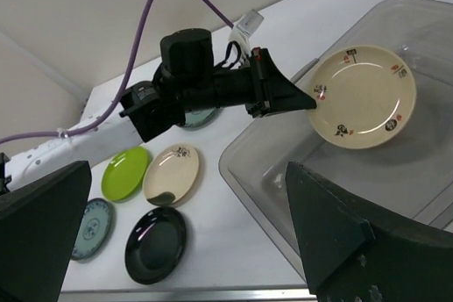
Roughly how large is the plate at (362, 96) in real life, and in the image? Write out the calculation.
Physical size ~ 15.1 cm
Opposite edges: (357, 46), (366, 148)
Size in pixels = sqrt((366 - 357)**2 + (148 - 46)**2) = 102 px
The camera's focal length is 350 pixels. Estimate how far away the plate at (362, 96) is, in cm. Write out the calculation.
Depth = focal length * physical size / size in pixels = 350 * 15.1 / 102 = 51.8 cm
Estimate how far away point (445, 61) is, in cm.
54.6
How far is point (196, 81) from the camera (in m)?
0.483
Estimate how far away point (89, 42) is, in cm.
109.9
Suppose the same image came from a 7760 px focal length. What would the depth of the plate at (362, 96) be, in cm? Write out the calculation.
Depth = focal length * physical size / size in pixels = 7760 * 15.1 / 102 = 1148.8 cm
